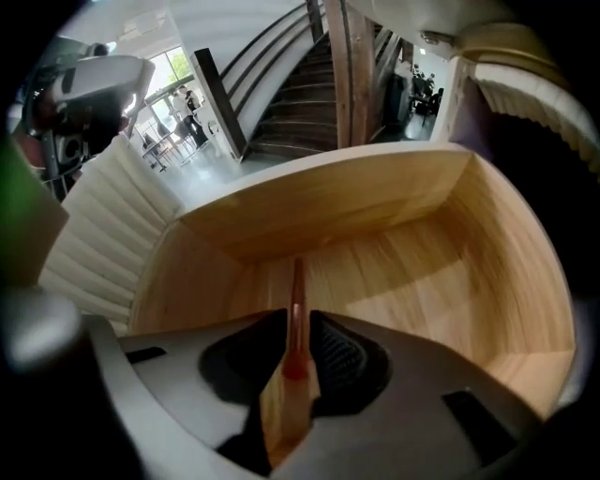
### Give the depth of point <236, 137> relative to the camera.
1.32 m

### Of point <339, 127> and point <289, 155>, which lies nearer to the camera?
Point <339, 127>

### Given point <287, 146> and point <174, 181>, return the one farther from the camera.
Point <174, 181>

